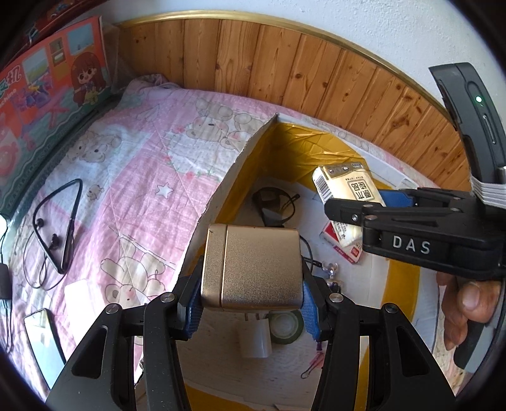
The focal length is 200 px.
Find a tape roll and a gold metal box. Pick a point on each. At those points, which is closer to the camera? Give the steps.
Tape roll: pixel (285, 326), depth ≈ 19.3 cm
Gold metal box: pixel (253, 269), depth ≈ 9.4 cm
Comparison: 9.4 < 19.3
Closer: gold metal box
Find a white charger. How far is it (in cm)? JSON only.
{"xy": [256, 338], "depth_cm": 17.7}
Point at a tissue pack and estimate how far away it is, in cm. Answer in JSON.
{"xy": [345, 190], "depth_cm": 15.1}
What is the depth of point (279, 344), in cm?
18.3
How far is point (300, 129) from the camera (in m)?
0.21
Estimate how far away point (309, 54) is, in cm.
31.4
